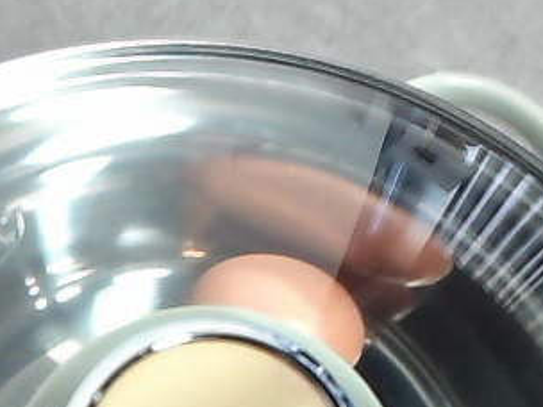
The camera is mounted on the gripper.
1. Estimate how far from the lens the small brown egg near column 290, row 300 is. Measure in centimeters. No need to be exact. Format: JSON
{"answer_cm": 22}
2. What depth does the camera see the spot at pixel column 476, row 372 at? Measure in centimeters. No need to be exact. Format: JSON
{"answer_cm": 23}
3. depth from camera for the spot at pixel column 200, row 191
Measure in centimeters. No need to be exact. Format: JSON
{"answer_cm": 23}
4. What distance separates the spot at pixel column 325, row 33 from the camera? Measure in centimeters. No need to be exact. Format: JSON
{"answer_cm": 42}
